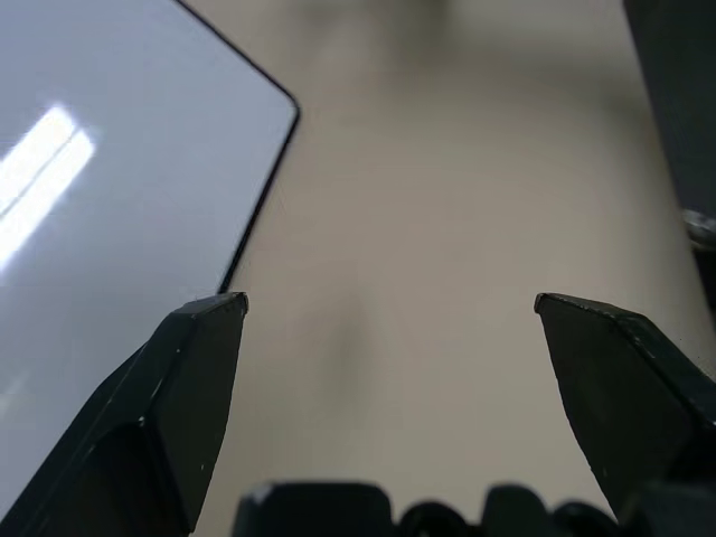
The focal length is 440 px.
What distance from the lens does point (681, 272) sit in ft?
0.819

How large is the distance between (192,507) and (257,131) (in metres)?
0.228

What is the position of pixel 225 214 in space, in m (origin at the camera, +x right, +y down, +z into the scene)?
(-0.068, -0.029, 0.227)

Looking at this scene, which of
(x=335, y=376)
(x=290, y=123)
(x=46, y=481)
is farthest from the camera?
(x=290, y=123)

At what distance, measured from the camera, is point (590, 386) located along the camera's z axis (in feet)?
0.266

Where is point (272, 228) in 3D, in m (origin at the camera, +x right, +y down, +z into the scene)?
(-0.047, -0.023, 0.241)

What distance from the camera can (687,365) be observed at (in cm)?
6.5

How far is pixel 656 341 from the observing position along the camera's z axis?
2.73 inches

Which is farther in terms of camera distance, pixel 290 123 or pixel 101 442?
pixel 290 123

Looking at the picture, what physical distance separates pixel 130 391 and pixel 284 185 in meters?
0.208

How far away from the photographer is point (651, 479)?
65 millimetres

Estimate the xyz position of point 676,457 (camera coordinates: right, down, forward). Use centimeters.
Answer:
(4.4, 2.6, 6.1)

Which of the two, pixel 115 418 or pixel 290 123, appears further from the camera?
pixel 290 123

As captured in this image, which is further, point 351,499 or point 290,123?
point 290,123

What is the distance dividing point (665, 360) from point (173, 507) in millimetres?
76

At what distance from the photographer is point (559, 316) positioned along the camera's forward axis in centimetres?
9.5

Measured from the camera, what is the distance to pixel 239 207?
234mm

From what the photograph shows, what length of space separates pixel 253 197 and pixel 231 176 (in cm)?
1.6

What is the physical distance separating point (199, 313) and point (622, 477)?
7.5 cm

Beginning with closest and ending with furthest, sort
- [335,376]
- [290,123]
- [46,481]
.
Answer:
[46,481] < [335,376] < [290,123]

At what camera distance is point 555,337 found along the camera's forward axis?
97 millimetres

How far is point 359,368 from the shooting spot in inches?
7.69

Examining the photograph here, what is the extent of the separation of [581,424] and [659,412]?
0.022m
